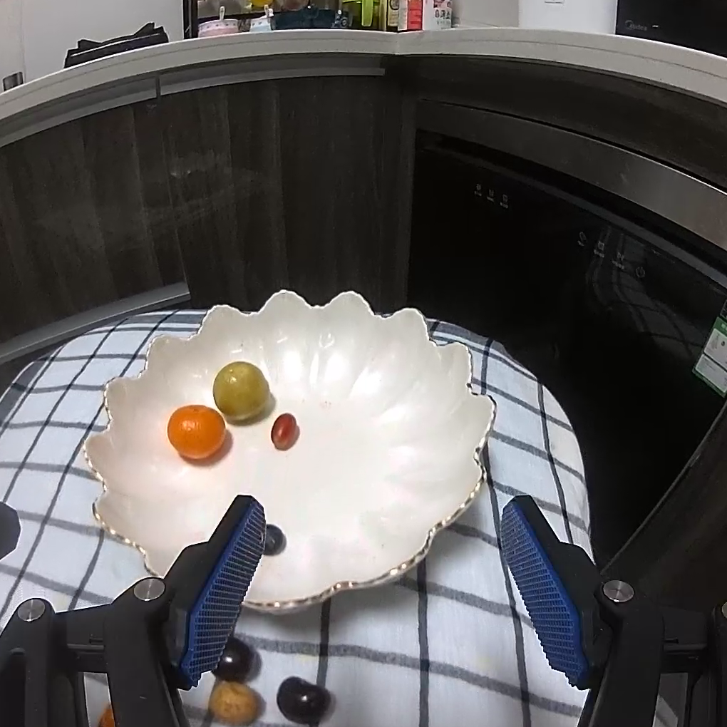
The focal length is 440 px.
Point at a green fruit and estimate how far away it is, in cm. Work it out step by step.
Position in the image: (239, 385)
Endpoints: (220, 370), (261, 412)
Apparent size = sqrt((261 - 220)^2 + (412 - 370)^2) = 59 px
True size ≈ 4.8 cm
Distance from the camera = focal length * true size / apparent size = 440 * 4.8 / 59 = 35.8 cm
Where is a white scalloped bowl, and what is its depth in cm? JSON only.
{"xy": [382, 466], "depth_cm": 32.6}
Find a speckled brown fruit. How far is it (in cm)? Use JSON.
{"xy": [235, 704], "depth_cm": 17.6}
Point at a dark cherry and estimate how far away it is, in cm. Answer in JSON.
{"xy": [303, 701], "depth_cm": 18.1}
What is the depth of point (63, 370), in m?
0.40
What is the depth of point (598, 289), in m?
0.45
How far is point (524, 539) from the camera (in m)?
0.10
